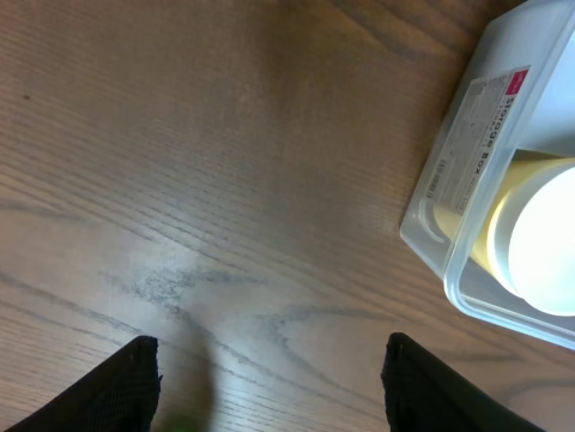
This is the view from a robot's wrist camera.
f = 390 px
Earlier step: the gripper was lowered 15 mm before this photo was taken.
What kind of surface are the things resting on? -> A brown wood-grain surface
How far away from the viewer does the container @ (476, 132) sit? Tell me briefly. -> Maybe 22.5cm.
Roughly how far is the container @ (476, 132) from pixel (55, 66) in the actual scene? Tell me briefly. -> The distance is about 26.3cm.
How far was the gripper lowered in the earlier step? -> 15 mm
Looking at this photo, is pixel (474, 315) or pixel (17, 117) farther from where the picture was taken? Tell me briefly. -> That would be pixel (17, 117).
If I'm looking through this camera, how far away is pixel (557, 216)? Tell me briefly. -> The camera is 19.3cm from pixel (557, 216).
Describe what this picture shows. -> Two dark gripper fingers reach in from the bottom edge, with a clear plastic bin holding a yellow and white round object at the right.
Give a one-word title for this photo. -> Gripper
